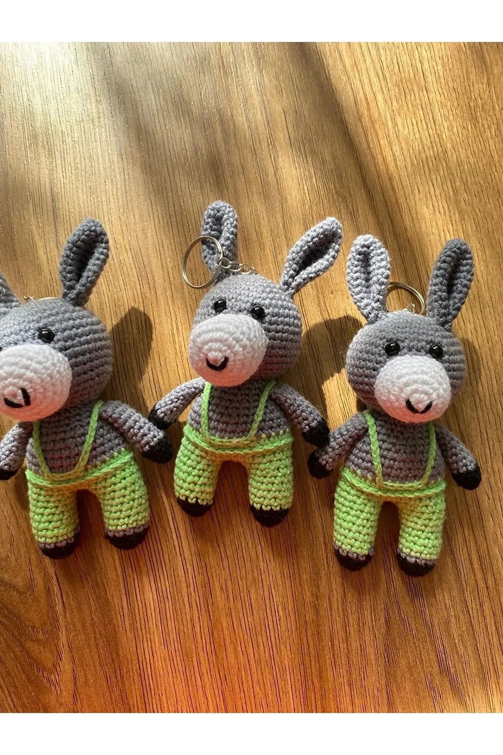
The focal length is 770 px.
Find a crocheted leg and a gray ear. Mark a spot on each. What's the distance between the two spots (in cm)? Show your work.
Crocheted leg: pixel (124, 505), depth ≈ 35.2 cm
Gray ear: pixel (450, 282), depth ≈ 35.6 cm
Gap across the image ≈ 18.2 cm
Depth gap = 35.6 - 35.2 = 0.4 cm
Straight-line distance = sqrt(gap across the image^2 + depth gap^2) = sqrt(18.2^2 + 0.4^2) = 18.2 cm
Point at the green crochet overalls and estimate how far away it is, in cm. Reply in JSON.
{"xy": [403, 495], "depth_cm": 34.6}
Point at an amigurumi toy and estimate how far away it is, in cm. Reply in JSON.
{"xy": [400, 411], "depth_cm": 32.5}
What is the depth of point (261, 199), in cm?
38.8
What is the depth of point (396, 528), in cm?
36.8
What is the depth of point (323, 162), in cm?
39.1
